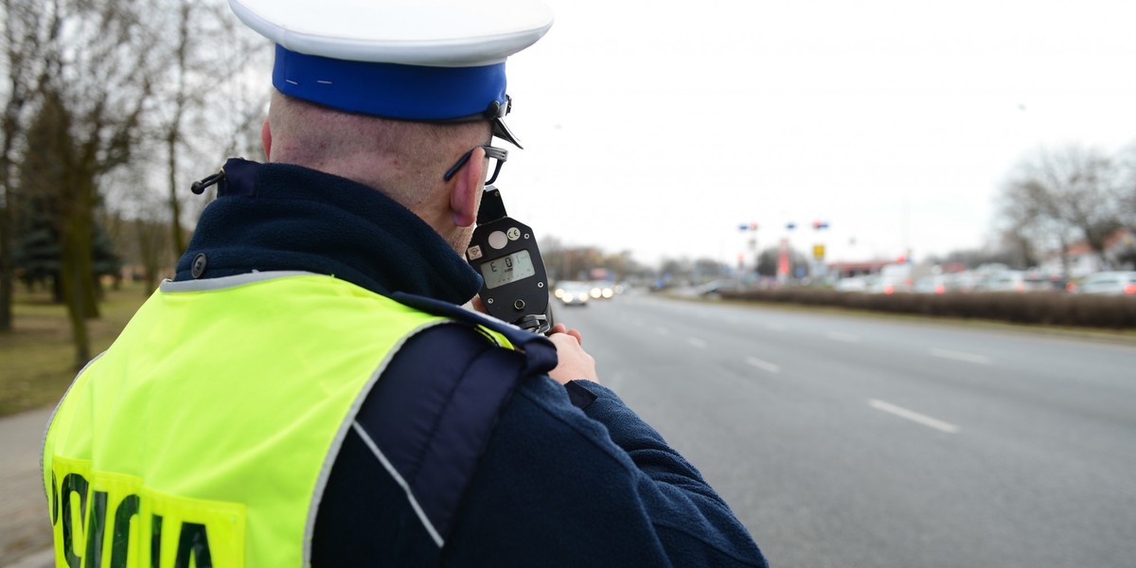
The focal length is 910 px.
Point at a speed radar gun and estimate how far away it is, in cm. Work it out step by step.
Location: (509, 267)
Opposite edges: (485, 187), (533, 331)
Size in pixels = sqrt((533 - 485)^2 + (331 - 187)^2) = 152 px
Physical size: about 15.0 cm
Depth = focal length * physical size / size in pixels = 910 * 15.0 / 152 = 89.8 cm
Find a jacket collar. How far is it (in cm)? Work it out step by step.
Location: (322, 234)
Opposite edges: (204, 211), (478, 275)
Size in pixels = sqrt((478 - 204)^2 + (275 - 211)^2) = 281 px
Physical size: about 19.4 cm
Depth = focal length * physical size / size in pixels = 910 * 19.4 / 281 = 62.8 cm
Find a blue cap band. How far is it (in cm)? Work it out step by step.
Location: (391, 87)
Opposite edges: (273, 76), (505, 97)
Size in pixels = sqrt((505 - 273)^2 + (97 - 76)^2) = 233 px
Physical size: about 16.2 cm
Depth = focal length * physical size / size in pixels = 910 * 16.2 / 233 = 63.3 cm
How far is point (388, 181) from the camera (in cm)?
64.5
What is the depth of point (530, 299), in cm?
89.8
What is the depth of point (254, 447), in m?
0.538
